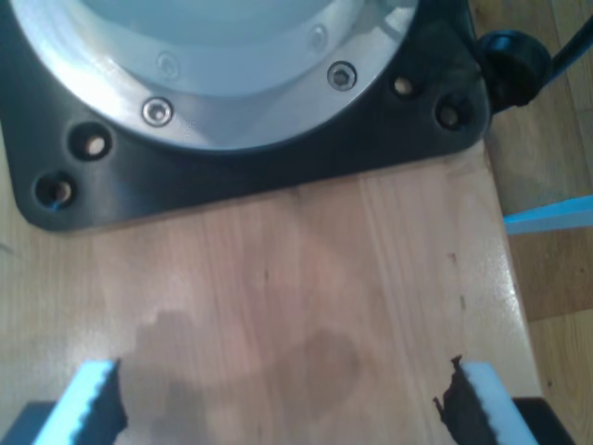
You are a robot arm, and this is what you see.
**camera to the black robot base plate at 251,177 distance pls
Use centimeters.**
15.7 cm

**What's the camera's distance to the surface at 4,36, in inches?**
6.6 in

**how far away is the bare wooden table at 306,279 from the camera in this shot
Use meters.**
0.177 m

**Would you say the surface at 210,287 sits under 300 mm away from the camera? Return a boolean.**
True

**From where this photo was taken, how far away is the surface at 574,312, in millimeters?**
983 mm

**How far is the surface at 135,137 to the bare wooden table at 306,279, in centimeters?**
6.6 cm

